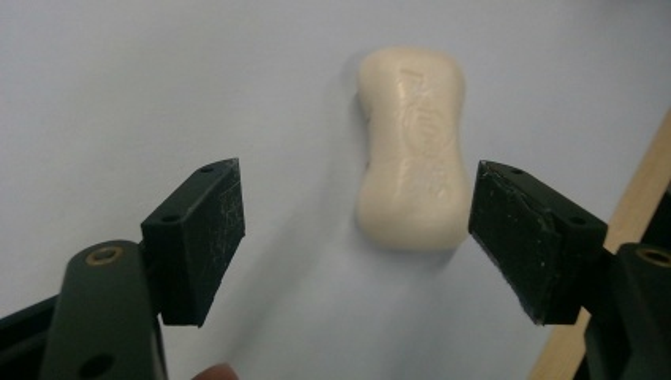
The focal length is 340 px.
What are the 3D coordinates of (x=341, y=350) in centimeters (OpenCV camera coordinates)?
(0.3, 6.9, 14.6)

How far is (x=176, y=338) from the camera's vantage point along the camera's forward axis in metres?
0.139

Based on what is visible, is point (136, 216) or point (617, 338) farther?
point (136, 216)

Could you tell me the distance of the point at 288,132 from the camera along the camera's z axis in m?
0.169

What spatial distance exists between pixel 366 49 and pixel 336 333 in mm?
144

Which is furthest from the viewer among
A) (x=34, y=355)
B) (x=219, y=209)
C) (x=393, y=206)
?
(x=393, y=206)

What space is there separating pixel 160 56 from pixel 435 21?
5.95 inches

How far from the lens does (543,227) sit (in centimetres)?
7.6

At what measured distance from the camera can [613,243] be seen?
179 millimetres

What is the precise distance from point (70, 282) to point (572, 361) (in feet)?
0.640

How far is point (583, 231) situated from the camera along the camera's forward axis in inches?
2.77

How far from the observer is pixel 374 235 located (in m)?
0.144

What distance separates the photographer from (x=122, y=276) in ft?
0.214

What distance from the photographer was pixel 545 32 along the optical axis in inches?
8.20

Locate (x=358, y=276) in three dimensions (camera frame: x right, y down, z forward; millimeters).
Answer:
(11, 40, 156)

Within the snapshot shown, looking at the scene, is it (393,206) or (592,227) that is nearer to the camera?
(592,227)

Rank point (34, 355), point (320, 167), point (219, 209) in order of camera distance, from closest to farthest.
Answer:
point (34, 355)
point (219, 209)
point (320, 167)

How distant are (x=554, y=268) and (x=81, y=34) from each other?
21.6cm

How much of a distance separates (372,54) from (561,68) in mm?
127

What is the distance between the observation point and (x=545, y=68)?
0.201m

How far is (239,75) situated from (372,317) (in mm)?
133

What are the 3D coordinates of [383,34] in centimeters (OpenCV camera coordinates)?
(2.8, -8.7, 19.0)
